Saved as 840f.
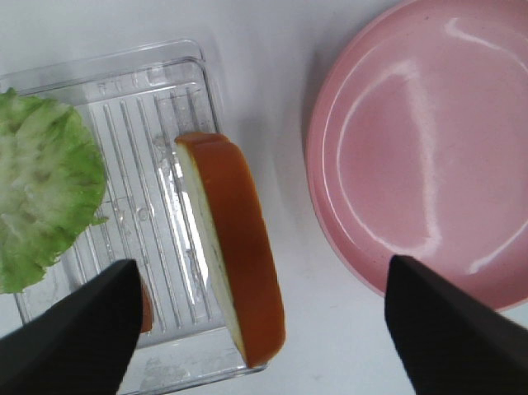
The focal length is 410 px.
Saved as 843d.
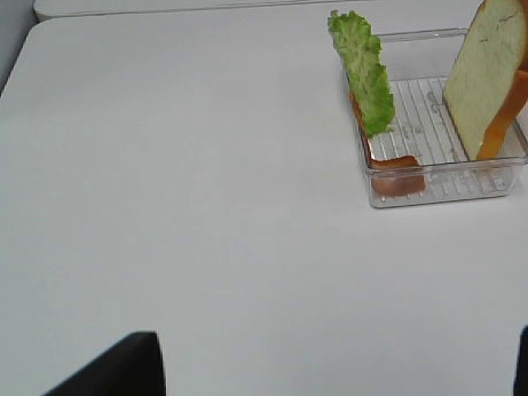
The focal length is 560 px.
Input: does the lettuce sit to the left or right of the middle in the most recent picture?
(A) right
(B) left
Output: (A)
